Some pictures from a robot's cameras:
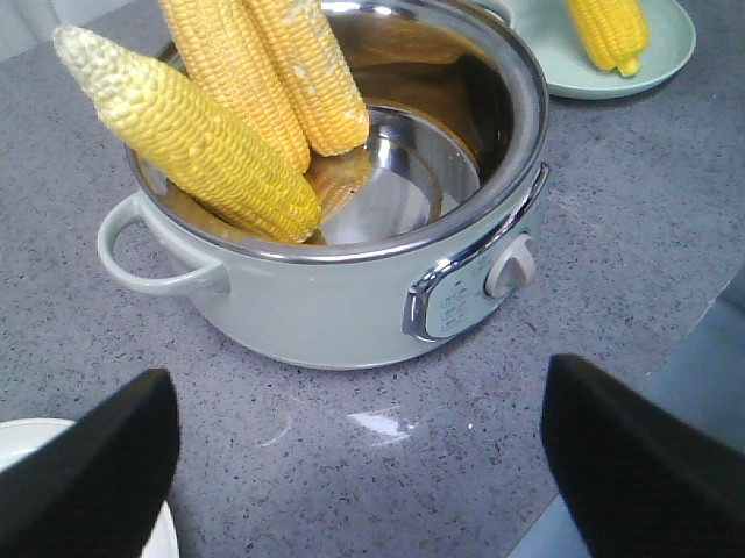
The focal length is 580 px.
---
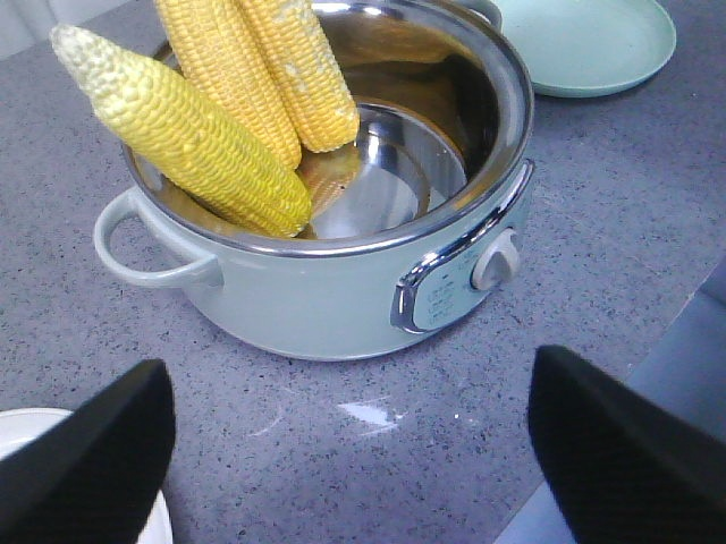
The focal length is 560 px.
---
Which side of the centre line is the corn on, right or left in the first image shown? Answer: Left.
